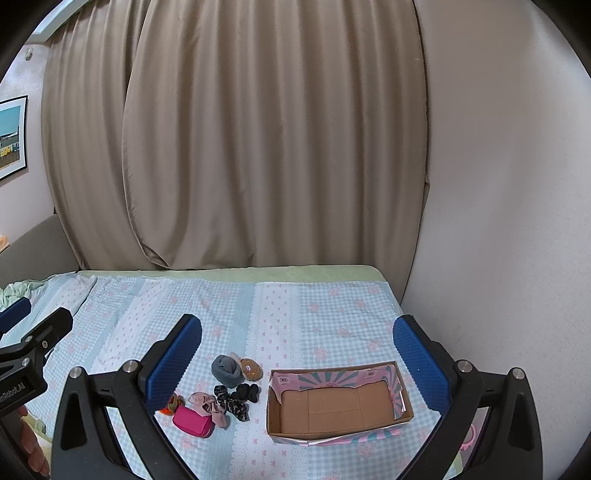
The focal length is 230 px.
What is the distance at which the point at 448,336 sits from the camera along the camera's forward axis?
0.670 metres

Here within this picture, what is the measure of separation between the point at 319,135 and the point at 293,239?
444mm

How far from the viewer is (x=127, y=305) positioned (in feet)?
2.454

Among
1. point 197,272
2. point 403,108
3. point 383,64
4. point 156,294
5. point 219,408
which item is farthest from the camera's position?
point 197,272

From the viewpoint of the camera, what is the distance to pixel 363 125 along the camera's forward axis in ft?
2.488

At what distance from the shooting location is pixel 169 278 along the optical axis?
93.1 cm

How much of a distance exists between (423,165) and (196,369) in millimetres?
1067

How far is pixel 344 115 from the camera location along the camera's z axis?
73.3 cm

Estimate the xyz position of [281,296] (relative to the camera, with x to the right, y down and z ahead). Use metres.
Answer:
(-0.050, 0.209, 0.823)

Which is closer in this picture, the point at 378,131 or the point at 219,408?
the point at 219,408

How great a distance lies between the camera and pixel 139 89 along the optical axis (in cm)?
59.9

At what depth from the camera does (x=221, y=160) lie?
2.617 ft

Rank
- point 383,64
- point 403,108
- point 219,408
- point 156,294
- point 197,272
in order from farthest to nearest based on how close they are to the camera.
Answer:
point 197,272 > point 156,294 > point 403,108 > point 383,64 > point 219,408

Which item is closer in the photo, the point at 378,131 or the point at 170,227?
the point at 378,131

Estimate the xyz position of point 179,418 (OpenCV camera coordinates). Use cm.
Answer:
(-27.3, 40.8, 35.6)

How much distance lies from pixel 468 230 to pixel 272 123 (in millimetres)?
789

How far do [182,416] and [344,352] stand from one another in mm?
473

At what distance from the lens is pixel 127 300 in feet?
2.533

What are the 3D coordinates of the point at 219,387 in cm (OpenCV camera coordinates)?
(-19.2, 36.2, 45.7)

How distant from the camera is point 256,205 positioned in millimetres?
916

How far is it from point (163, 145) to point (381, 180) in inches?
34.43

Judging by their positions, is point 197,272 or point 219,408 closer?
point 219,408

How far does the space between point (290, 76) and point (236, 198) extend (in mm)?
528
